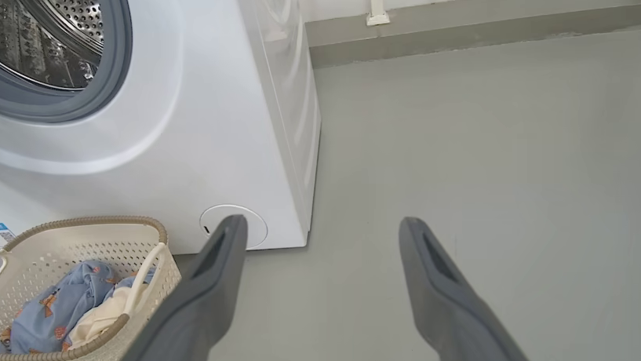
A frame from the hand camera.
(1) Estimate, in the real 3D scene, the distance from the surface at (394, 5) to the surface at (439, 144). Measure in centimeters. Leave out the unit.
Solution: 67.8
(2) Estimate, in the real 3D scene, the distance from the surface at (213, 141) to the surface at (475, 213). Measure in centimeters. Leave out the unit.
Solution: 43.9
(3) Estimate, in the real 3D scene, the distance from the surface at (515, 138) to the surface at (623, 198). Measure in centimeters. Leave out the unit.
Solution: 22.0
